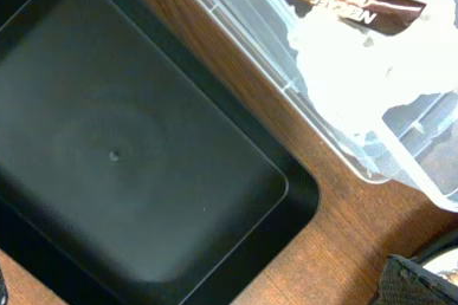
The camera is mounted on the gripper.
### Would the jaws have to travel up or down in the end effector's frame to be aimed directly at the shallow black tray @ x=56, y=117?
down

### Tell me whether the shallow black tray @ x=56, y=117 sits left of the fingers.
yes

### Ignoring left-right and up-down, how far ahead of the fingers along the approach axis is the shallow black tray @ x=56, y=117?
19.9 cm

